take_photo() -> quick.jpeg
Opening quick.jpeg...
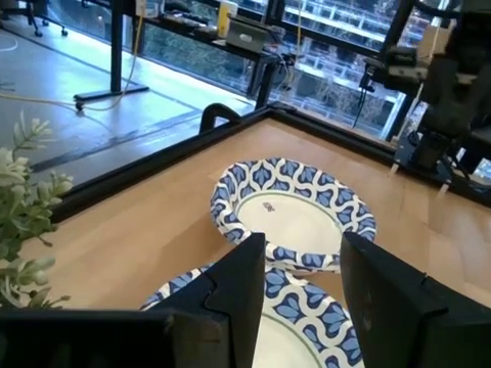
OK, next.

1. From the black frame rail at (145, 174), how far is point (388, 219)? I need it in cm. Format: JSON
{"answer_cm": 37.1}
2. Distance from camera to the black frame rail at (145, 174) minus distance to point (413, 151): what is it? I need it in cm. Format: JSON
{"answer_cm": -22.4}
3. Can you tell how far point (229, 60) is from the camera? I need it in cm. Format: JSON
{"answer_cm": 327.4}
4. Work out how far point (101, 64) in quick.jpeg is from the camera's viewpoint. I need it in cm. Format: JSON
{"answer_cm": 350.7}
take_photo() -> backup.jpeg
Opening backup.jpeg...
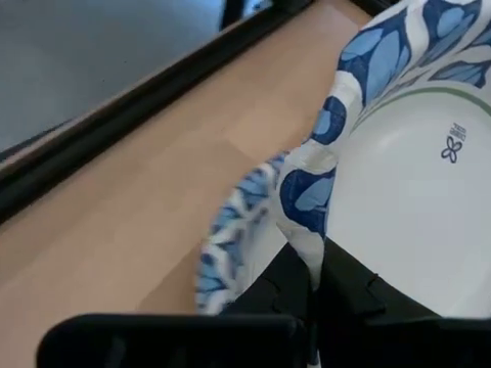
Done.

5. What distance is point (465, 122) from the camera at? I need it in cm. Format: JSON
{"answer_cm": 13.8}
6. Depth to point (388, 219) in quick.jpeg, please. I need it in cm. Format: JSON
{"answer_cm": 50.9}
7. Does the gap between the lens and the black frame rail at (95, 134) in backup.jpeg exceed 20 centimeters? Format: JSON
{"answer": true}
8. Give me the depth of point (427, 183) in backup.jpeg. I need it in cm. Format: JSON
{"answer_cm": 13.6}
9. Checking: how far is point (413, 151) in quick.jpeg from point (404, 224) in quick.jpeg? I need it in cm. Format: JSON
{"answer_cm": 24.9}
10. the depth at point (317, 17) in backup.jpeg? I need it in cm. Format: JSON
{"answer_cm": 43.0}
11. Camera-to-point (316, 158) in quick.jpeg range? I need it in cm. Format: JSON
{"answer_cm": 65.1}
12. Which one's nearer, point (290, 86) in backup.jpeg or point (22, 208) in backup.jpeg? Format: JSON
{"answer": "point (22, 208) in backup.jpeg"}
